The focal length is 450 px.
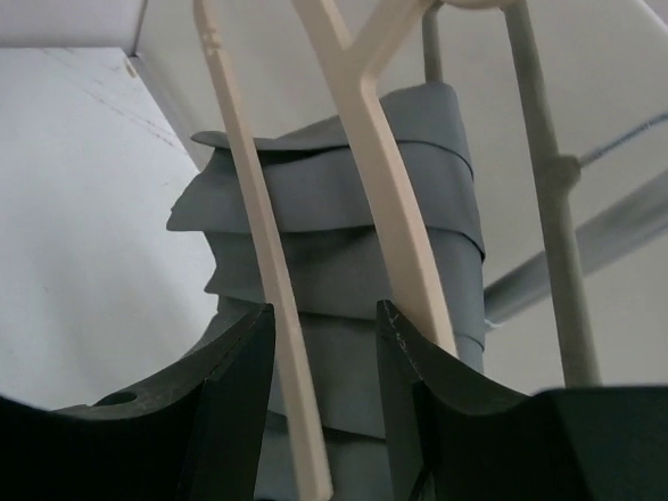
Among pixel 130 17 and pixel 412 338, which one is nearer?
pixel 412 338

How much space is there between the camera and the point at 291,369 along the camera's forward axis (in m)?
0.216

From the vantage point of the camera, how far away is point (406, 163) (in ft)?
0.696

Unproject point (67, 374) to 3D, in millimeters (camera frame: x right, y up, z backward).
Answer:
(-300, -139, -505)

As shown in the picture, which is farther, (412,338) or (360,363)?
(360,363)

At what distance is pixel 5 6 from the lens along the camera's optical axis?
0.634m

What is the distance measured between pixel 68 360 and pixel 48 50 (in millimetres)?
503

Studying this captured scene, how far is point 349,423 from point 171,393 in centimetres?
15.2

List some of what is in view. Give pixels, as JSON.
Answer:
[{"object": "hanger", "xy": [262, 262]}]

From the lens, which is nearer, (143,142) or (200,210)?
(200,210)

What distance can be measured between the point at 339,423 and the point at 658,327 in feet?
1.013

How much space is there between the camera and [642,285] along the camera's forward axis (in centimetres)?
36.5

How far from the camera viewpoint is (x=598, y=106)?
14.37 inches

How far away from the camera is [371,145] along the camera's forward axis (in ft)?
0.516

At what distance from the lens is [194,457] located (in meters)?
0.068

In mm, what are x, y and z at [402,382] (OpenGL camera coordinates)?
(13, -24, -82)

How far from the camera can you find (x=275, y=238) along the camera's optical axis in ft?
0.774

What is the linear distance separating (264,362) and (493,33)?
15.53 inches
